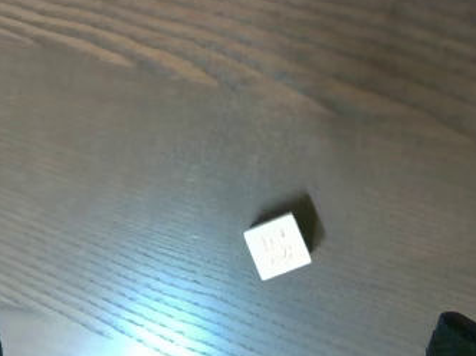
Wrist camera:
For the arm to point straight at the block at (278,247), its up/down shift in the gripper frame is 9 centimeters down.
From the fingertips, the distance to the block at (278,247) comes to 18 centimeters.
